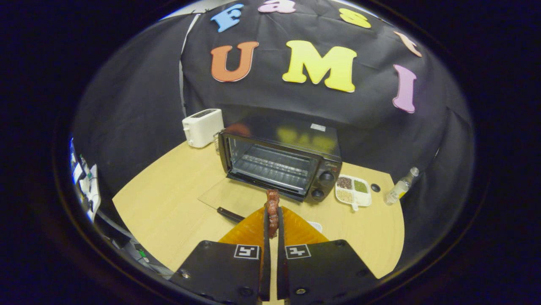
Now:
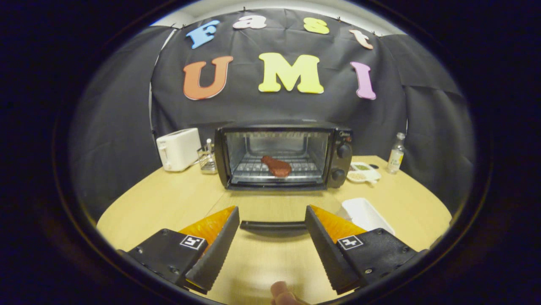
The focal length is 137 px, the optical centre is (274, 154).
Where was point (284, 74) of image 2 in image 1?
[312, 65]
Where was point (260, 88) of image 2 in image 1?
[284, 77]
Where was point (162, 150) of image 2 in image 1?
[186, 130]
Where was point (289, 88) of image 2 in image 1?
[315, 81]
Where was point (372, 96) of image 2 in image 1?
[411, 109]
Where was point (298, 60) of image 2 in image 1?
[330, 51]
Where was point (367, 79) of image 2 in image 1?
[410, 88]
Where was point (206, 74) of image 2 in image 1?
[232, 58]
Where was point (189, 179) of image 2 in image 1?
[206, 157]
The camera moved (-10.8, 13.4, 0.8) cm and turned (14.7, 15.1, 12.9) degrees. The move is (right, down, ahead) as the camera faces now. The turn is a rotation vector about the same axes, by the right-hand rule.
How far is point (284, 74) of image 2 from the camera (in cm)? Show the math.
In image 1: (312, 65)
Lens distortion: too large to triangulate
Estimated depth ≈ 59.6 cm
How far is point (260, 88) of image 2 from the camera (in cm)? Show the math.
In image 1: (284, 77)
Lens distortion: too large to triangulate
Estimated depth ≈ 62.0 cm
